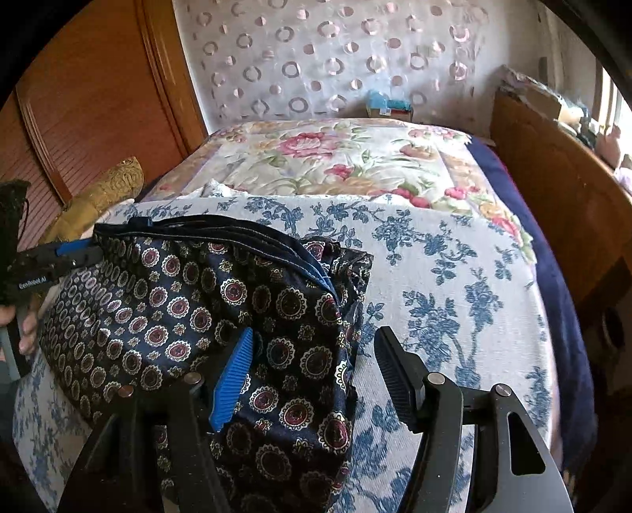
### Depth of the spot at pixel (380, 432) from the viewer?
a. 4 inches
b. 8 inches
c. 1 inch
d. 2 inches
a

### How far is the spot at pixel (450, 86) from where the picture was taken?
a. 12 inches
b. 85 inches
c. 45 inches
d. 24 inches
c

### How far back from the lens is the spot at pixel (349, 224)?
a. 8 inches
b. 14 inches
c. 3 inches
d. 5 inches
a

### how far away is the spot at pixel (159, 170) from the camera in this shot
a. 36 inches
b. 17 inches
c. 78 inches
a

### Distance from camera: which is greater, the spot at pixel (304, 86) or the spot at pixel (247, 283)?
a. the spot at pixel (247, 283)
b. the spot at pixel (304, 86)
b

### camera to the spot at pixel (237, 167) distance pls
a. 34 inches
b. 17 inches
a

### What is the direct line distance between the spot at pixel (349, 224) and the spot at pixel (304, 86)?
a. 134 inches
b. 256 inches
c. 70 inches
d. 492 inches
c

